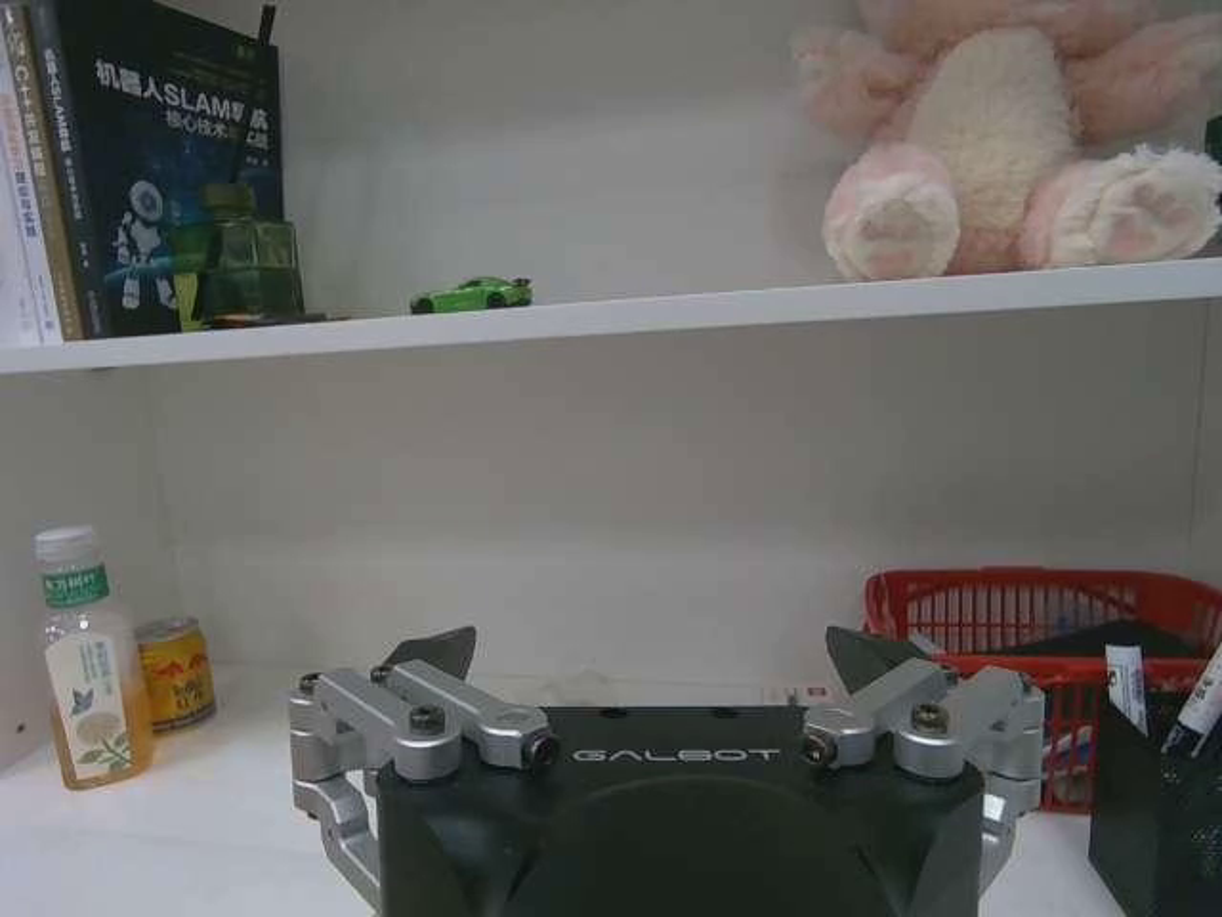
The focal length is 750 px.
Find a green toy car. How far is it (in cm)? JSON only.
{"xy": [472, 295], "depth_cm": 49.0}
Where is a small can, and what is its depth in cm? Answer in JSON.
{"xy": [174, 669], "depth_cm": 65.8}
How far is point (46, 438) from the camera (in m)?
0.67
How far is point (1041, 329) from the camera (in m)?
0.59
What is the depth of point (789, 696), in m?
0.63
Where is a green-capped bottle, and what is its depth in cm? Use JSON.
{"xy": [86, 660], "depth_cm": 57.6}
